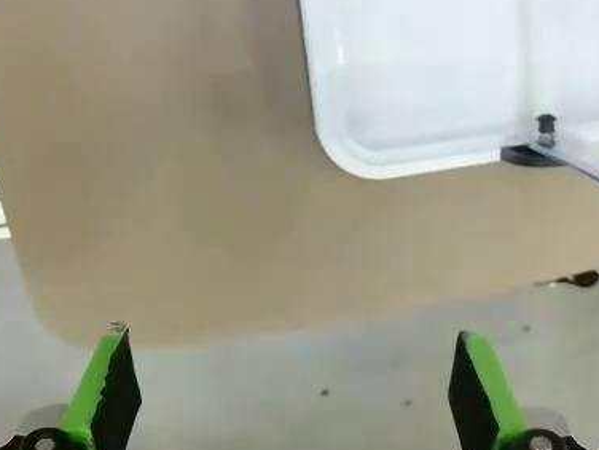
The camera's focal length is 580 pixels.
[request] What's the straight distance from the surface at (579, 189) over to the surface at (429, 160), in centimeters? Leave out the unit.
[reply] 15.1
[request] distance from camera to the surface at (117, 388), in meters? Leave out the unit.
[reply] 0.123
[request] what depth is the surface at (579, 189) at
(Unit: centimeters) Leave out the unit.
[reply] 43.9
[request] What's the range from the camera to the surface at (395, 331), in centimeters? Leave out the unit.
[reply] 154.0
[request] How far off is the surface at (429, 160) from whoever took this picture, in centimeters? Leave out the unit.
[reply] 38.9
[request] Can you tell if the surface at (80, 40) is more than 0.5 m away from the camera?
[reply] no
